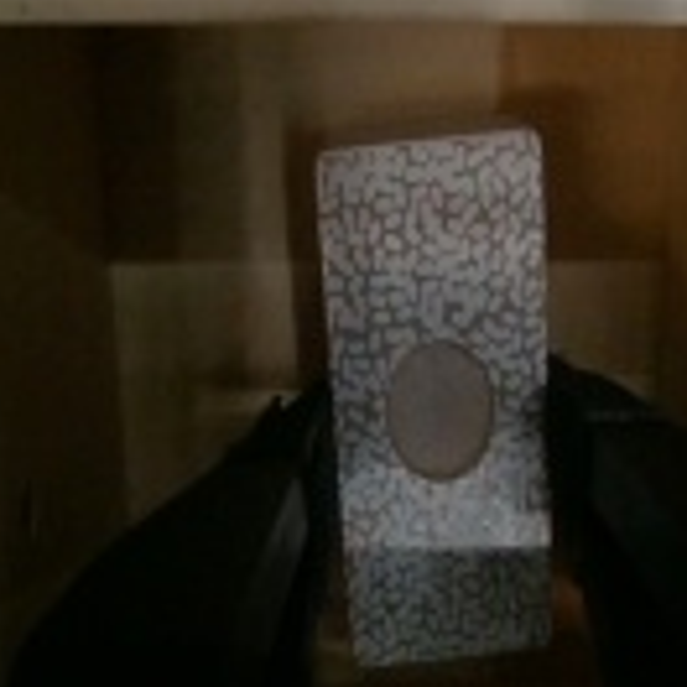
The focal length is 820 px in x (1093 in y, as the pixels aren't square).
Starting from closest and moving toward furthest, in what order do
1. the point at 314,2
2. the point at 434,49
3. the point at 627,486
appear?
the point at 314,2 → the point at 627,486 → the point at 434,49

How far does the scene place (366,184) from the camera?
0.13 m

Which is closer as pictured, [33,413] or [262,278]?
[33,413]

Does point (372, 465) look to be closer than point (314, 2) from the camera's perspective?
No

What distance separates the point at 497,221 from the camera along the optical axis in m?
0.13

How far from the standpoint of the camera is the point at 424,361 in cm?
13.1

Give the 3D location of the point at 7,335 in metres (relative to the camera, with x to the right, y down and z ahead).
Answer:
(-0.045, -0.001, 0.113)

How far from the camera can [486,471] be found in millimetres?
133

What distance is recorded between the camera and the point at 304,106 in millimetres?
148

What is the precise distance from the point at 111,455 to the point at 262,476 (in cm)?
5.9

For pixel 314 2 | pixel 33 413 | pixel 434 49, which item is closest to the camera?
pixel 314 2

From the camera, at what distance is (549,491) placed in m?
0.13

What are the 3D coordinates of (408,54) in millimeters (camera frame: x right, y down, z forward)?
(12, -39, 146)

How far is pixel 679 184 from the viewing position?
146 mm

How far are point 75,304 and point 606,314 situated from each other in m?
0.10

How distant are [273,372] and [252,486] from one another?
2.18 inches

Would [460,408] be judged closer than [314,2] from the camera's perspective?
No

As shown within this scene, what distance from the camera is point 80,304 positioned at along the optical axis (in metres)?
0.14

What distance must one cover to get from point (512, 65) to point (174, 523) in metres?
0.09

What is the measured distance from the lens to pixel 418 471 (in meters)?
0.13

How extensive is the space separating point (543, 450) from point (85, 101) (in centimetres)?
8.8

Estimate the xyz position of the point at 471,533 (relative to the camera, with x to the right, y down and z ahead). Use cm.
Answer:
(2.1, 2.4, 13.6)

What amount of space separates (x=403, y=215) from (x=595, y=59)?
1.89 inches
